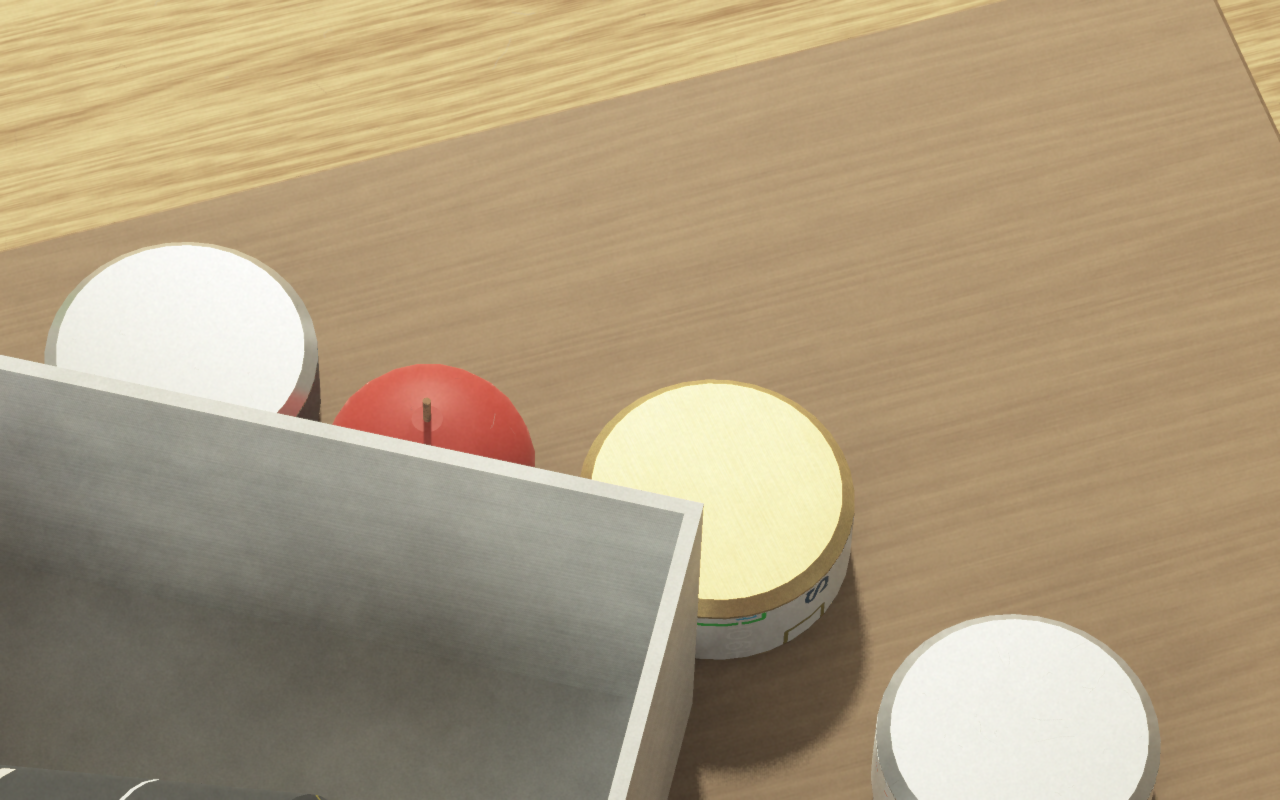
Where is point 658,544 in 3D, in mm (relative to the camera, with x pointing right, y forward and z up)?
(5, 1460, -42)

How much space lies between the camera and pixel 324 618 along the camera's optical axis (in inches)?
60.84

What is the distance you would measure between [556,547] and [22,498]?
0.17 meters

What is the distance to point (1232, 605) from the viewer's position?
5.143 feet

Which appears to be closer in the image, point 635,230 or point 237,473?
point 237,473

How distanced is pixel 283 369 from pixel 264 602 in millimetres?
74

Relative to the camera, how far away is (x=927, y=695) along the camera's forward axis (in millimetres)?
1509

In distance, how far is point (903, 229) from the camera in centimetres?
163.9

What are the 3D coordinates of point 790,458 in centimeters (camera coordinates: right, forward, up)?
(4.6, 155.2, -1.8)

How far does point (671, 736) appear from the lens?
4.912 feet

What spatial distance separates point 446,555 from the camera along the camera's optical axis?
1.50 meters

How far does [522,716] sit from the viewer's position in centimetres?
153.9

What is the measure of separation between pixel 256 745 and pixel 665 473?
150 millimetres

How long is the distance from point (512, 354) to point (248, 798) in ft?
0.99

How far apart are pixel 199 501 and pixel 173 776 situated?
3.45 inches

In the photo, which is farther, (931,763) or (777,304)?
(777,304)

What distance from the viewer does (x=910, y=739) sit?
150.1cm

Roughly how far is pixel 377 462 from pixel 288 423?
0.03 m

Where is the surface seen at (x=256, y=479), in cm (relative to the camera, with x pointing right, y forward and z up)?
(-11.3, 148.3, -2.3)

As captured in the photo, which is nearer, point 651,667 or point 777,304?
point 651,667

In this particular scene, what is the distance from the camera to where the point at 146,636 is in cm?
155.1
